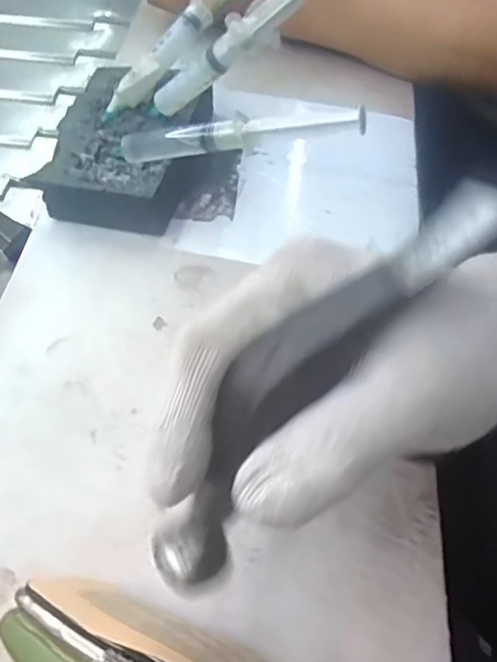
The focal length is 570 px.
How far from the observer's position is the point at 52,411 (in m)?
0.303

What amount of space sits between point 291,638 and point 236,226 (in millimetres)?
240

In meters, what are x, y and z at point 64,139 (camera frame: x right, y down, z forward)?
(-0.118, -0.123, 0.372)

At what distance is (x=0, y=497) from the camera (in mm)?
278

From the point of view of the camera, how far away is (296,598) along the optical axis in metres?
0.251

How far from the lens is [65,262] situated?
360 mm

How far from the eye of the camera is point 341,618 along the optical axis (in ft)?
0.812

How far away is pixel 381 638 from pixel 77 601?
0.429 ft

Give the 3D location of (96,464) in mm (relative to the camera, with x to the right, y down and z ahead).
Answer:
(-75, 66, 287)

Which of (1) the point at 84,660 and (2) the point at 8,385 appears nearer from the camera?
(1) the point at 84,660

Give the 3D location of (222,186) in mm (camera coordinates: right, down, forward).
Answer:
(-18, -100, 394)

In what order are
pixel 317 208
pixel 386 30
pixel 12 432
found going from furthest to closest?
1. pixel 386 30
2. pixel 317 208
3. pixel 12 432

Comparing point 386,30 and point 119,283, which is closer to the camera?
point 119,283

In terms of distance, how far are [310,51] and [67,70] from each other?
0.801ft

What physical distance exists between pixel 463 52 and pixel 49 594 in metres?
0.434

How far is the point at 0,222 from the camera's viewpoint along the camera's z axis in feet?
1.371

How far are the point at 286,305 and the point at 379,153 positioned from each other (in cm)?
26.6

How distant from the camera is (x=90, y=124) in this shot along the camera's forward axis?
0.380 meters

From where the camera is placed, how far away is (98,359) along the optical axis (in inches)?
12.65

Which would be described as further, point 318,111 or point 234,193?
point 318,111

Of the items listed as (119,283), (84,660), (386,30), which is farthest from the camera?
(386,30)

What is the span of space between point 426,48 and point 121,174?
25.8 centimetres

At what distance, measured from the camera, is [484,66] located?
42.3 centimetres
